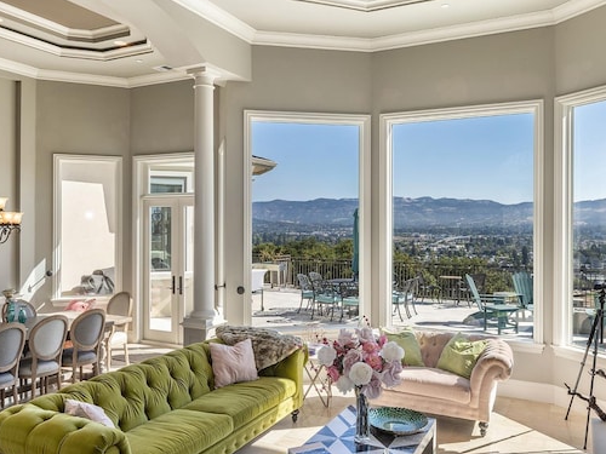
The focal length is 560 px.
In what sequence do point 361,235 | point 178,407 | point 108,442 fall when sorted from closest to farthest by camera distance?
point 108,442, point 178,407, point 361,235

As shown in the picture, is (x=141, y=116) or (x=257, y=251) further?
(x=141, y=116)

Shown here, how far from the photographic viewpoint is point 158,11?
4.49 metres

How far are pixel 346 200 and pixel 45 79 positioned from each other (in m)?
4.24

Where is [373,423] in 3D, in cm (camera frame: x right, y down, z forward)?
(46, 126, 359)

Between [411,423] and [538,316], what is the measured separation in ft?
7.46

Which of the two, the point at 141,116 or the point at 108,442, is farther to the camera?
the point at 141,116

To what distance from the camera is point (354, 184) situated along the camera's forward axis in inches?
231

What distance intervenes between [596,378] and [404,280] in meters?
1.96

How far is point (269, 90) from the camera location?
18.8 feet

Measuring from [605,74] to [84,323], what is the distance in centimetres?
520

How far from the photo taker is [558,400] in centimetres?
508

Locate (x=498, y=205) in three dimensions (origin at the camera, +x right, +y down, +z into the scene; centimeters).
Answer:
(193, -21, 544)

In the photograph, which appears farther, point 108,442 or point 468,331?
point 468,331

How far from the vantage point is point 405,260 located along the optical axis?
5.80m

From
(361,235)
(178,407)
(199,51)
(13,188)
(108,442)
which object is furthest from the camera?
(13,188)

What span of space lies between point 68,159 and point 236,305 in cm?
328

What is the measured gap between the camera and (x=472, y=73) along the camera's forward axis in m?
5.41

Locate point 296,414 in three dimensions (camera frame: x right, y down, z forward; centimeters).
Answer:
(-5, 158, 471)

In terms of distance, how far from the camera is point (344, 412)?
3.91m

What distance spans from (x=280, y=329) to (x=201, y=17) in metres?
3.15

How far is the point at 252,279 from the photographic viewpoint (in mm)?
5798

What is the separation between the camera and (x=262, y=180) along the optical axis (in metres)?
5.85
